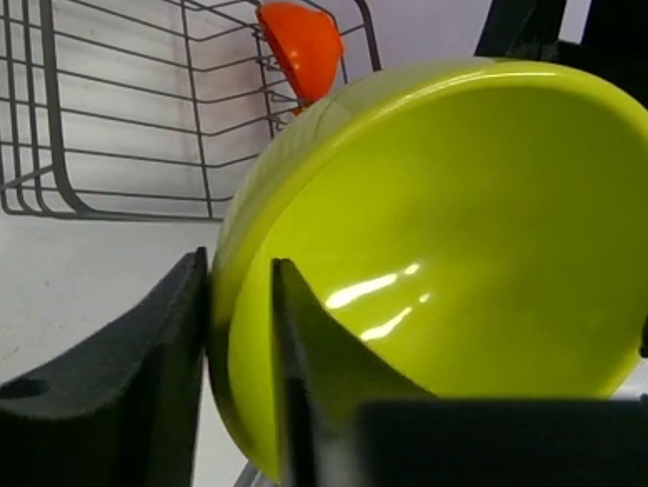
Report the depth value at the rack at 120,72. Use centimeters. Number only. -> 52.3
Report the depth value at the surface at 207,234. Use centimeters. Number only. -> 57.9
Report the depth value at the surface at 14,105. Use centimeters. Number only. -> 41.8
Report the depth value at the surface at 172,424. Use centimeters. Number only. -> 9.0
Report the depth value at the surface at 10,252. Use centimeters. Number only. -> 41.6
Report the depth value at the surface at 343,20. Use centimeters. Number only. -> 73.5
